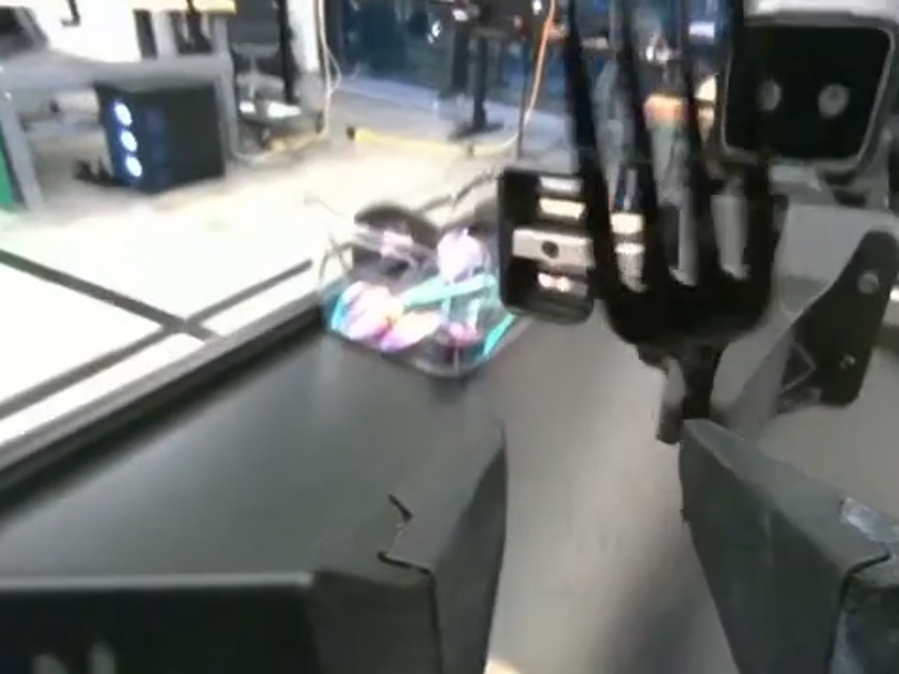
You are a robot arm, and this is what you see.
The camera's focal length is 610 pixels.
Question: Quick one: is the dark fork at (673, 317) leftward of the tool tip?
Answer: no

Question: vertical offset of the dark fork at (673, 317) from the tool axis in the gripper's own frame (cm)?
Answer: 1.6 up

